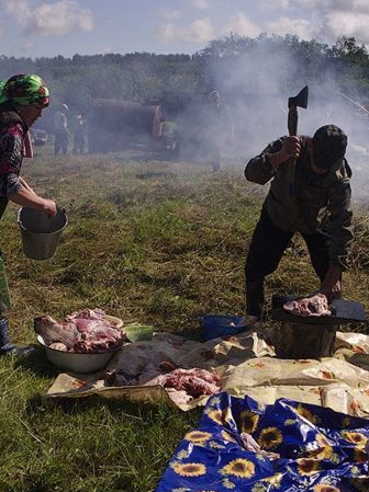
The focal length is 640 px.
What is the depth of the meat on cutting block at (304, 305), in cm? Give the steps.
Edge pixels: (283, 309), (329, 304)
Physical size ~ 33.3 cm
Apparent size = sqrt((329 - 283)**2 + (309 - 304)**2) = 46 px
Distance from the camera = focal length * physical size / apparent size = 640 * 33.3 / 46 = 463.3 cm
